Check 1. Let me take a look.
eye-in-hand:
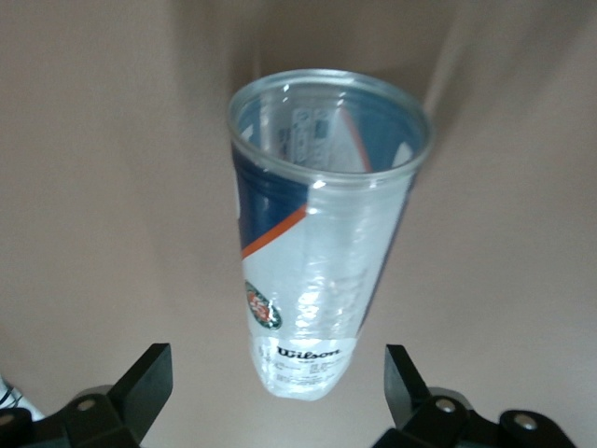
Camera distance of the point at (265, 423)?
About 513mm from the camera.

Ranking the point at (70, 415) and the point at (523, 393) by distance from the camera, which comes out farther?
My answer is the point at (523, 393).

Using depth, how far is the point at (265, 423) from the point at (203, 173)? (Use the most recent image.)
Close to 439mm.

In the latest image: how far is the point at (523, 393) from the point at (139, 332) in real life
I'd say 388mm.

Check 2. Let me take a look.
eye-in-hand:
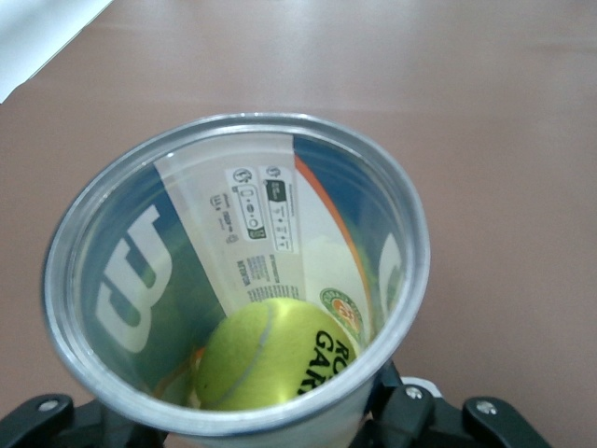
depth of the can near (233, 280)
Approximately 170mm.

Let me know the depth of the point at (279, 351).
Estimated at 144mm.

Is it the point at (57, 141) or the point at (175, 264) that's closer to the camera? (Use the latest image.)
That's the point at (175, 264).

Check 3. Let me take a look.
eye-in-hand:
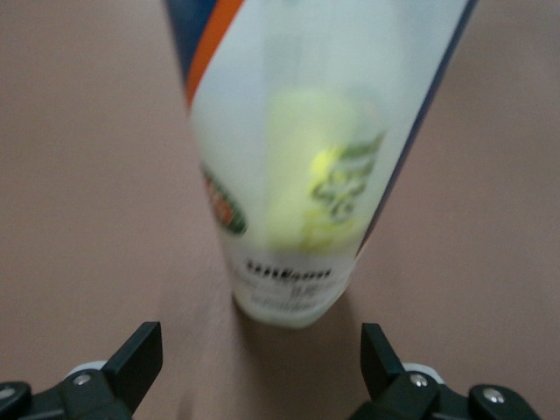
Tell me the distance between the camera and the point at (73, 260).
225mm or so.

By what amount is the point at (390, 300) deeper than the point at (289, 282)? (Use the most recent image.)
I'd say 76mm.

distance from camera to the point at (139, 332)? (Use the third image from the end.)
About 350mm from the camera.

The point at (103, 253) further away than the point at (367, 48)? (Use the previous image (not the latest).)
No

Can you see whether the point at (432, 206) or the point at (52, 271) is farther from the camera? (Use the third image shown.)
I think the point at (432, 206).

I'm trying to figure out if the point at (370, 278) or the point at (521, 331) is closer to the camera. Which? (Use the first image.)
The point at (370, 278) is closer.

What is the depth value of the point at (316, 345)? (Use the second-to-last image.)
I'd estimate 148mm.

